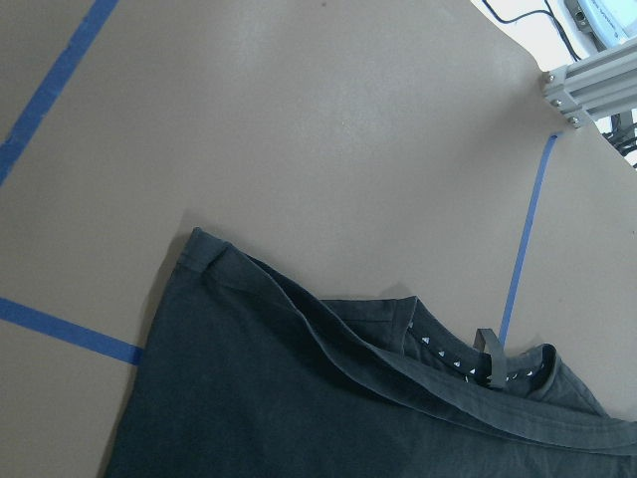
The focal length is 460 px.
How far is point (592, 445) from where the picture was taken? about 46.9 centimeters
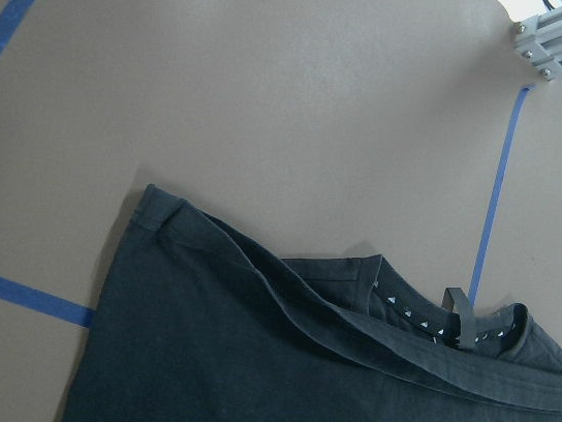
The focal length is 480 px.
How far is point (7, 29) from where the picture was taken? about 26.1 centimeters
